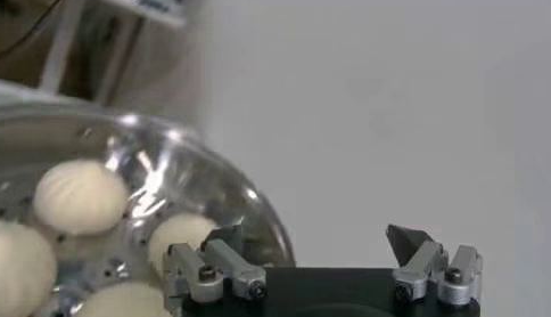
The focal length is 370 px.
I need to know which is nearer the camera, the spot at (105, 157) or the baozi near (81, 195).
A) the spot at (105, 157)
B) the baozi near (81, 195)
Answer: B) the baozi near (81, 195)
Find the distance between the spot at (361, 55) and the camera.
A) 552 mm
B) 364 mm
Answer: A) 552 mm
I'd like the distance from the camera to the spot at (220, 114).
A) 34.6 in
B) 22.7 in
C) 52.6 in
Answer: A) 34.6 in
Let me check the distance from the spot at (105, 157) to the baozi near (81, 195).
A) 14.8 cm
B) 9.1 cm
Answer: B) 9.1 cm
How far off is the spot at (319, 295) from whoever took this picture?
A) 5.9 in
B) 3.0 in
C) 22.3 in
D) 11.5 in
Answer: A) 5.9 in
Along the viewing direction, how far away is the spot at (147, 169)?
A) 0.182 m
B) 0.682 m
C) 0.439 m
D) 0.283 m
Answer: C) 0.439 m
